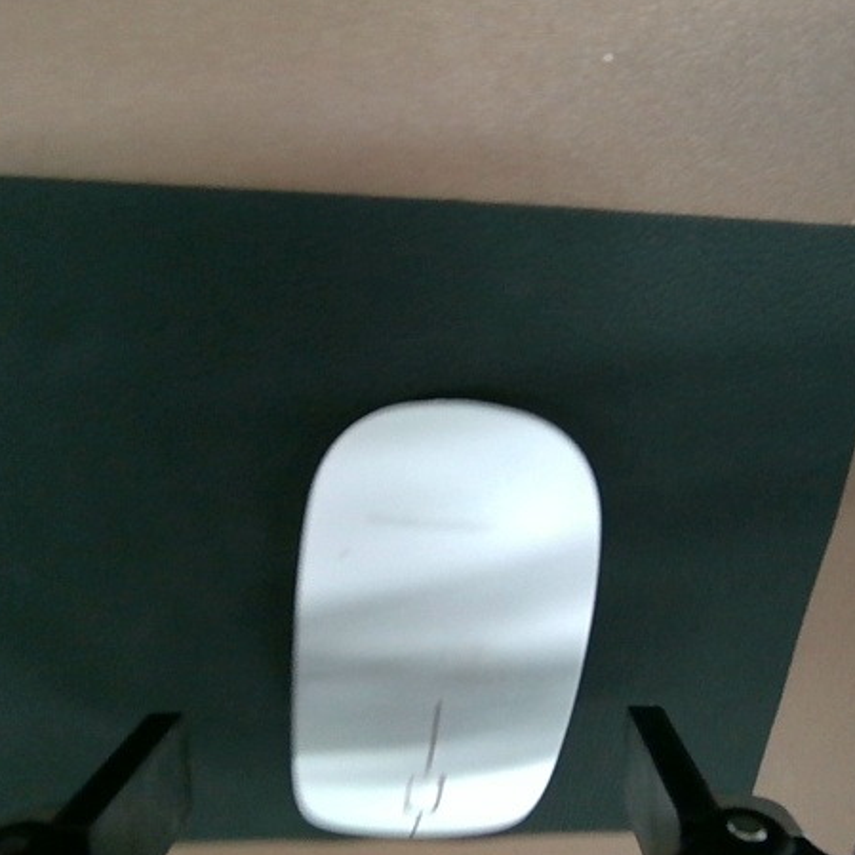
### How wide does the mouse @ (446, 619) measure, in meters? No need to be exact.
It measures about 0.06 m.

